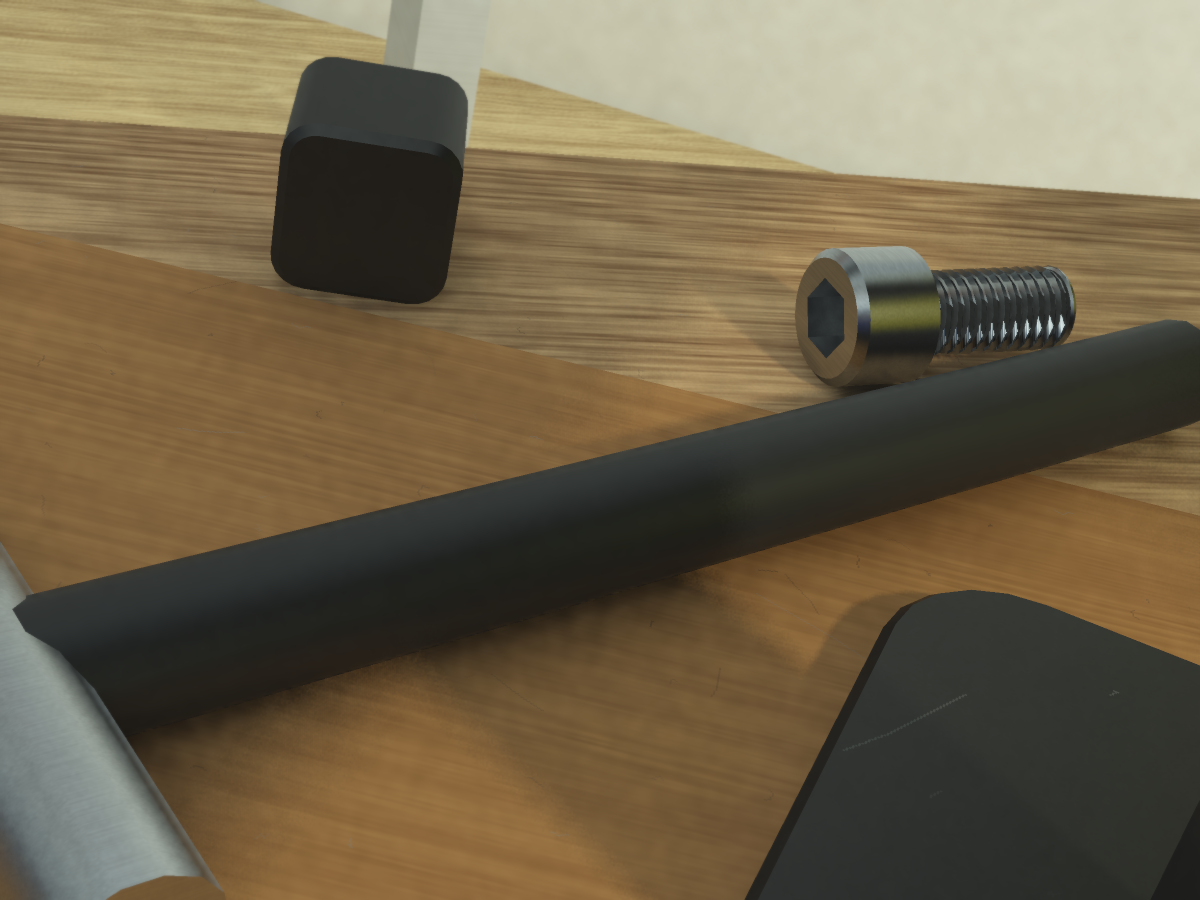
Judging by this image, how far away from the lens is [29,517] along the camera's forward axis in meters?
0.343

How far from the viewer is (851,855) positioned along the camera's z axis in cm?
29.6

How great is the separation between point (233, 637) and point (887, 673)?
0.375ft

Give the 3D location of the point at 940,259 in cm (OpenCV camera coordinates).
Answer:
(8.9, -5.0, 49.9)

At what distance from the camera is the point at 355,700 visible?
319 millimetres

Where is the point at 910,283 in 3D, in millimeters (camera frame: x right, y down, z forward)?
(68, -36, 420)

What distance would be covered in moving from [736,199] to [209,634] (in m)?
0.251

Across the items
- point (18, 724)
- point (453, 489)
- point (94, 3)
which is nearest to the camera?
point (18, 724)

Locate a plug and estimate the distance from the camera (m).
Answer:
(370, 181), 0.410 m

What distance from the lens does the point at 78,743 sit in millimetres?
263

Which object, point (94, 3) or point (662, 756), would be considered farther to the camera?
point (94, 3)

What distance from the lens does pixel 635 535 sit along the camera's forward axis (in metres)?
0.339

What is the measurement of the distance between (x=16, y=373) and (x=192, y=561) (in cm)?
9.8

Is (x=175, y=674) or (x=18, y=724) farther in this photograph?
(x=175, y=674)

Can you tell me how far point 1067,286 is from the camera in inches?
17.51

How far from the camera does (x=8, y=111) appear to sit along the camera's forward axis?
235.4 cm

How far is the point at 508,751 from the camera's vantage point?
0.316 m

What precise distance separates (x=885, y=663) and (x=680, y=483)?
48 millimetres
